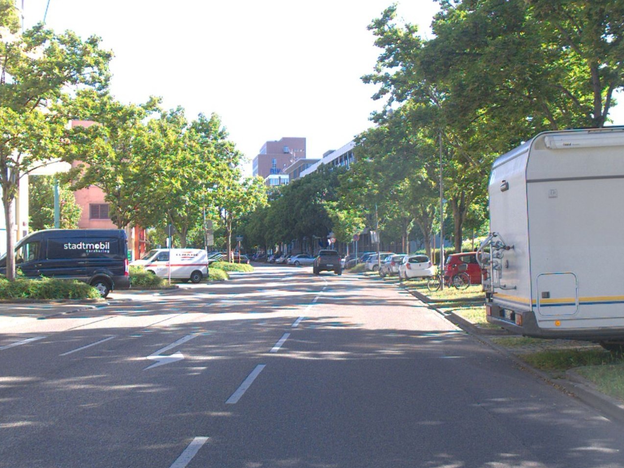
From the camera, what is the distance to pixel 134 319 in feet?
66.3

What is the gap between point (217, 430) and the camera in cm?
682

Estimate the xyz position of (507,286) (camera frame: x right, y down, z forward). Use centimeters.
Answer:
(282, 72, 1149)

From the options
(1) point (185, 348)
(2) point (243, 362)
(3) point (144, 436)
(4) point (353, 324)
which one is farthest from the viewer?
(4) point (353, 324)

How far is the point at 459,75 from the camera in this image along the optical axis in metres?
18.4

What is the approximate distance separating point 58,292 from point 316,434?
21.7 m

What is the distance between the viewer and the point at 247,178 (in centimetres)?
7390

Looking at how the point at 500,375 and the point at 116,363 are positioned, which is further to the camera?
the point at 116,363

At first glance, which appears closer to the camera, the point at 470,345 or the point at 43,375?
the point at 43,375

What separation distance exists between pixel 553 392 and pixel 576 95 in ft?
36.0

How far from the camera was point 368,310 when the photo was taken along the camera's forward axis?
2200 cm

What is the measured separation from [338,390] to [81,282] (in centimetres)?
2050

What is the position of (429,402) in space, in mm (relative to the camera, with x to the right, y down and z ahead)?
(1247, 1711, 8432)

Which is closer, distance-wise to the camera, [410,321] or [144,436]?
[144,436]

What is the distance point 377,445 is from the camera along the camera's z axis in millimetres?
6378

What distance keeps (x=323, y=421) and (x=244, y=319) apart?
39.8 feet

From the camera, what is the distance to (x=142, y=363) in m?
11.4

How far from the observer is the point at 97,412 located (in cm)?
772

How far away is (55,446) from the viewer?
636 cm

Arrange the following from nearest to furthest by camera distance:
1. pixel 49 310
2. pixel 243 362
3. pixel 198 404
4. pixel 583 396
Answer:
pixel 198 404 < pixel 583 396 < pixel 243 362 < pixel 49 310

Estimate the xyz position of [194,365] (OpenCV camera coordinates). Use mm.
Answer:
(-1662, 1769, 11025)

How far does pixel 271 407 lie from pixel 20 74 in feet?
74.2

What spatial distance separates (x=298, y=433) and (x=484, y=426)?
174 centimetres
